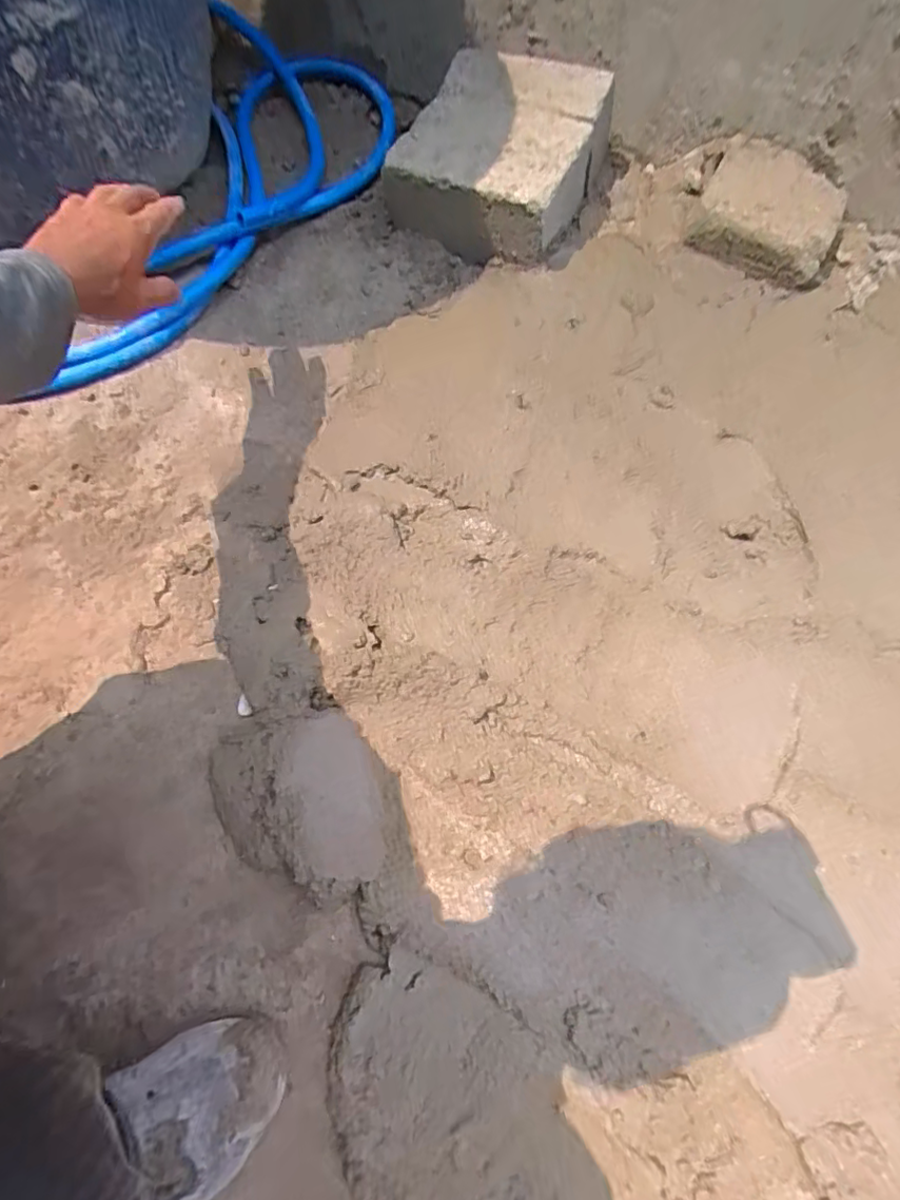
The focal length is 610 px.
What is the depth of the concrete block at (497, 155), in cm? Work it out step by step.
Edges: (385, 158), (605, 158)
Actual size ≈ 26.2 cm
Apparent size = 605 − 385 = 220 px
Depth = focal length × actual size ÷ apparent size = 610 × 26.2 ÷ 220 = 72.6 cm
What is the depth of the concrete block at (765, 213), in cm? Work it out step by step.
Edges: (705, 184), (838, 243)
Actual size ≈ 16.8 cm
Apparent size = √((838 − 705)² + (243 − 184)²) = 145 px
Depth = focal length × actual size ÷ apparent size = 610 × 16.8 ÷ 145 = 70.7 cm
